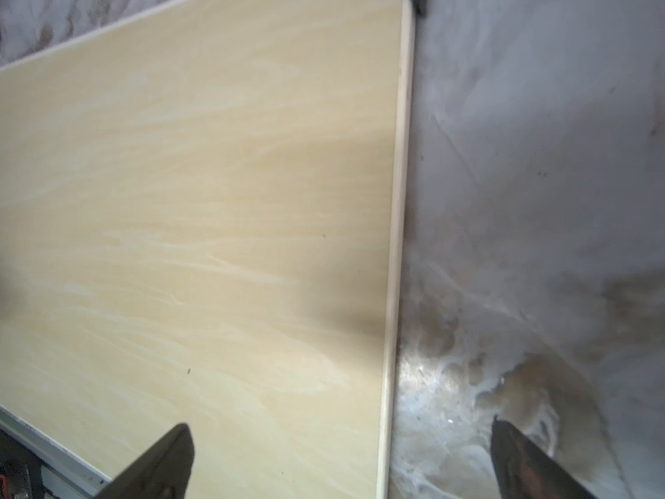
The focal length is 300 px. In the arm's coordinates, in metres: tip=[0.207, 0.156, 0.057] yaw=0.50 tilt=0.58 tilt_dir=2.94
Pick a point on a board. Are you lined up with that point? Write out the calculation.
Board: at (180, 159)
Where the gripper would land: (386, 382)
Offset right in the image ≈ -0.122 m
Offset up in the image ≈ 0.098 m
Image right, in the arm's axes = (cos(yaw), sin(yaw)) = (cos(0.50), sin(0.50)) = (0.878, 0.479)
Image up, in the arm's axes = (-sin(yaw), cos(yaw)) = (-0.479, 0.878)
Move = offset right × image right + offset up × image up = -0.122 × (0.878, 0.479) + 0.098 × (-0.479, 0.878) = (-0.154, 0.028) m
Goal = tip + move = (0.207, 0.156) + (-0.154, 0.028) = (0.053, 0.184) m
Distance to move = √((-0.154)² + 0.028²) = 0.157 m
Lined up (within 0.02 m)? 0.157 ≥ 0.02, so no
